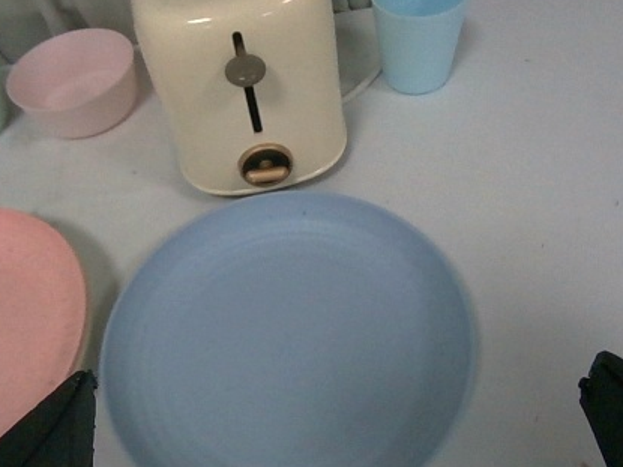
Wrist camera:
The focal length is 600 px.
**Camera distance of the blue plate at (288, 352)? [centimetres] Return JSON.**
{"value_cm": 37.6}

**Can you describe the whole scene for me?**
A large blue plate lies on a white surface, with part of a pink plate to its left. Behind them are a cream toaster with a dark lever and a dial, a pink bowl and a light blue cup. Dark gripper fingers show at the lower left and right edges.

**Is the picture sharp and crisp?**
No, it looks a little soft and grainy.

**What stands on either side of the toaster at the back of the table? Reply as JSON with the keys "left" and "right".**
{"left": "pink bowl", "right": "light blue cup"}

